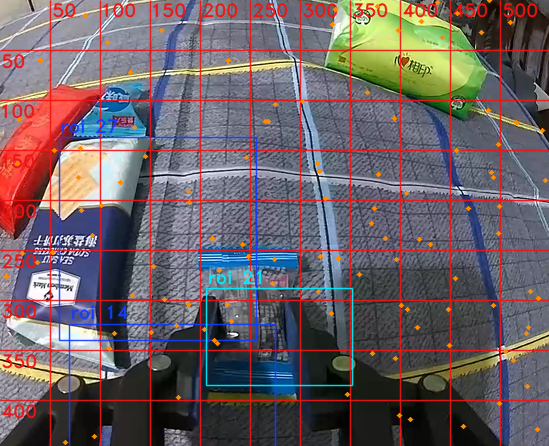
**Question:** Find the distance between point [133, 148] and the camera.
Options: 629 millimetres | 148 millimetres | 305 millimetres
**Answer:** 148 millimetres

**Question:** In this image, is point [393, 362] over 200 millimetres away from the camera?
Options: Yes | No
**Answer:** No

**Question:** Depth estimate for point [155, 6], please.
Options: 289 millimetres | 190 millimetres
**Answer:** 289 millimetres

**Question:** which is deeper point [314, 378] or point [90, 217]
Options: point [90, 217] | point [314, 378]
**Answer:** point [90, 217]

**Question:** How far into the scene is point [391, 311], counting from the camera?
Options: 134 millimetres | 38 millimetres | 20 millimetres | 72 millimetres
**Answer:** 134 millimetres

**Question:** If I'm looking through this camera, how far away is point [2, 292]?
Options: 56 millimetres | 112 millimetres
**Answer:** 112 millimetres

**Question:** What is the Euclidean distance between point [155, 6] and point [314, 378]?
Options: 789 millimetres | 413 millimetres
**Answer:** 413 millimetres

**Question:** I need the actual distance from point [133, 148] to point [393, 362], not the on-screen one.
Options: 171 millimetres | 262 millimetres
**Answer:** 171 millimetres

